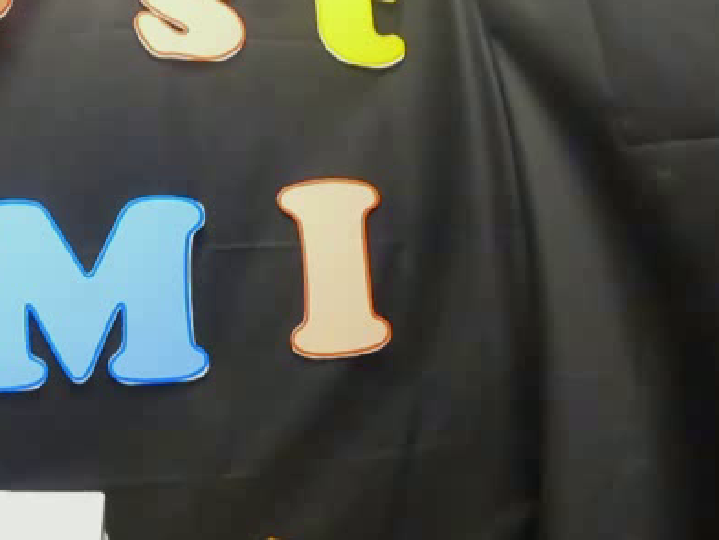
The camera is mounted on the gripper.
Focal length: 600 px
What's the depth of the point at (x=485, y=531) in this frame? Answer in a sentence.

The photo places the point at (x=485, y=531) at a depth of 1.007 metres.

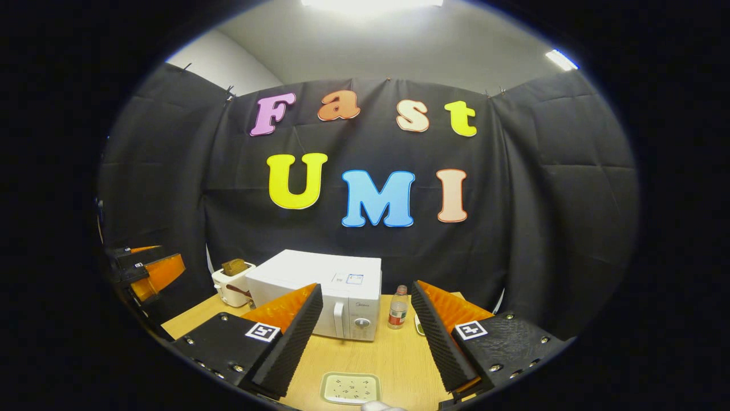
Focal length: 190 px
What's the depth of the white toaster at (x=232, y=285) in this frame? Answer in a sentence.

The photo places the white toaster at (x=232, y=285) at a depth of 0.491 metres.

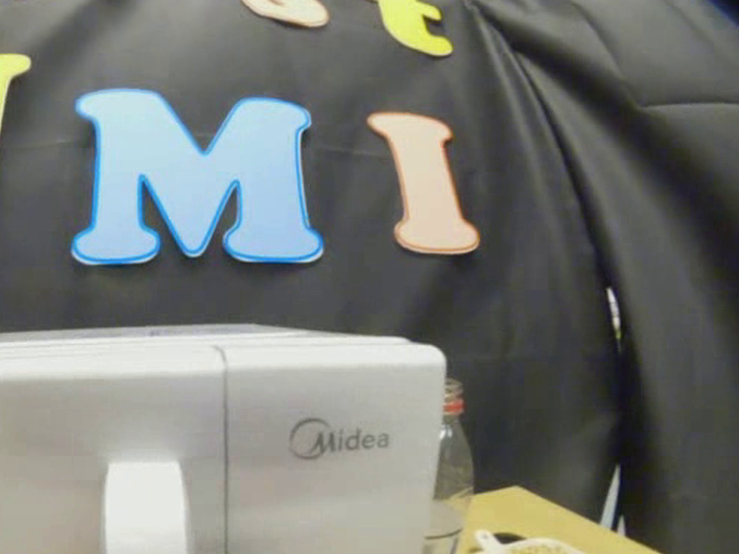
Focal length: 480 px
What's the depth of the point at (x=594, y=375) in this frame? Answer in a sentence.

The photo places the point at (x=594, y=375) at a depth of 0.881 metres.

